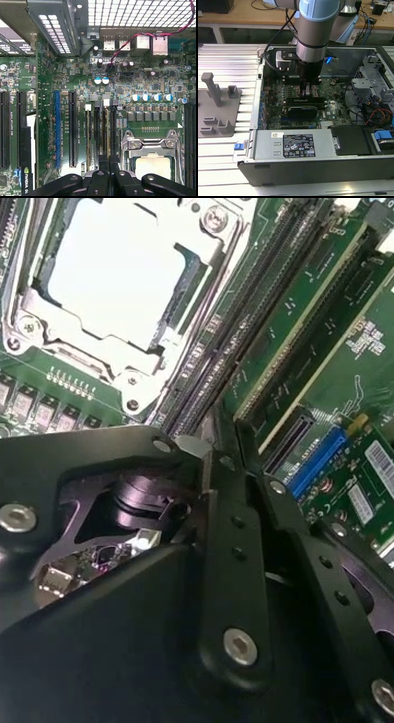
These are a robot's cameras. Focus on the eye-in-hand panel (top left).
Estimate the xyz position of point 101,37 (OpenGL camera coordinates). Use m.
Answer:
(0.004, 0.070, -0.187)

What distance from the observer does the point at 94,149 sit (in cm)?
19.5

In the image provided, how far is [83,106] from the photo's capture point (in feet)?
0.652

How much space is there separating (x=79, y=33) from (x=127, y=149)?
0.147 m

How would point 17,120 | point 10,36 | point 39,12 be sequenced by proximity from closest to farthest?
point 39,12 → point 10,36 → point 17,120

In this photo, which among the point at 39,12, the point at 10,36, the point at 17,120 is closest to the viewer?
the point at 39,12

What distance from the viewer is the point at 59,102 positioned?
196mm

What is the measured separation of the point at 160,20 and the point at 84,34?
80 millimetres

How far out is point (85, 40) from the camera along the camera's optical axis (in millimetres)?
190

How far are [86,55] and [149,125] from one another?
11.8 cm

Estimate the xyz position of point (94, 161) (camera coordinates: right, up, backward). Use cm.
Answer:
(-0.5, -7.6, -19.1)

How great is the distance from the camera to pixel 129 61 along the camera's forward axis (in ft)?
0.667

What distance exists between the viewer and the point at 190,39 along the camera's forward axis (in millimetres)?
193

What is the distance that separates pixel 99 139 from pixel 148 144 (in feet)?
0.198

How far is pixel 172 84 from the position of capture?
205mm

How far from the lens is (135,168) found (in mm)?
194

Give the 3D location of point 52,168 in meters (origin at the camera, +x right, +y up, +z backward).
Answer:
(-0.048, -0.074, -0.169)

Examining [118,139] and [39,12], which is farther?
[118,139]

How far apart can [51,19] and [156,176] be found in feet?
0.418

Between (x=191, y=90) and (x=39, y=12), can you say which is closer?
(x=39, y=12)

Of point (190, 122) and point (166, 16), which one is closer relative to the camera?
point (166, 16)

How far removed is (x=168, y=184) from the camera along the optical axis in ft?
0.322

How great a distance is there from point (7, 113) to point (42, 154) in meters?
0.088
